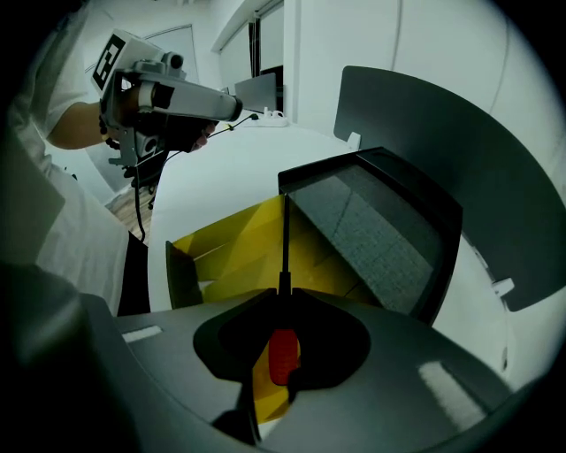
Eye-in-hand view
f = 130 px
Which of the spot at (394, 158) and the thin dark shaft at (286, 244) is at the front, depth-wise? -> the thin dark shaft at (286, 244)
How far from the camera would you say the spot at (338, 125) is? -> 37.1 centimetres
Tell me how far into the scene the spot at (228, 106) sits, measured from the camera. -> 8.5 centimetres
